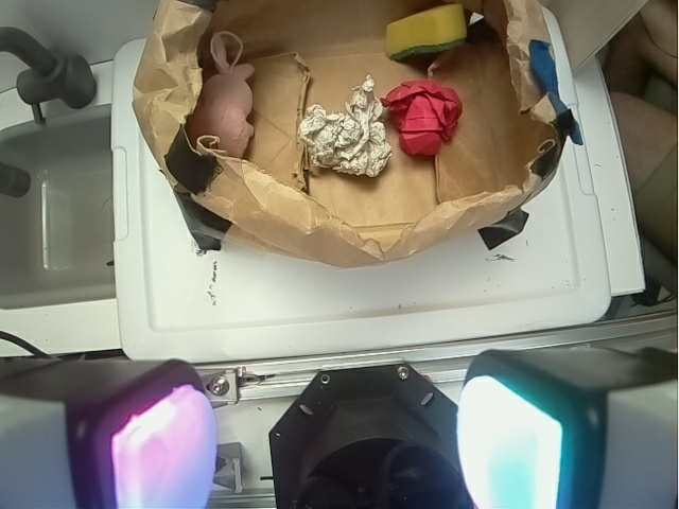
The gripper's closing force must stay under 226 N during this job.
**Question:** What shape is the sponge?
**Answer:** A rectangular block

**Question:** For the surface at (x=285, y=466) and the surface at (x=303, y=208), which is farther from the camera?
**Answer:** the surface at (x=285, y=466)

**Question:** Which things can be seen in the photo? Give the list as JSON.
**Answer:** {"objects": ["brown paper bag", "yellow and green sponge", "red crumpled ball", "crumpled off-white wad", "pink object with a loop", "white lid-like board", "grey sink", "dark faucet", "black tape", "blue tape", "gripper with lit fingers"]}

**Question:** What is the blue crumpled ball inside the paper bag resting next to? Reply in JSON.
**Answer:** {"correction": "The crumpled ball is red, not blue", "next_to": "a crumpled off-white paper-like wad"}

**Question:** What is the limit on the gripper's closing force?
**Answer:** The closing force must stay under 226 N.

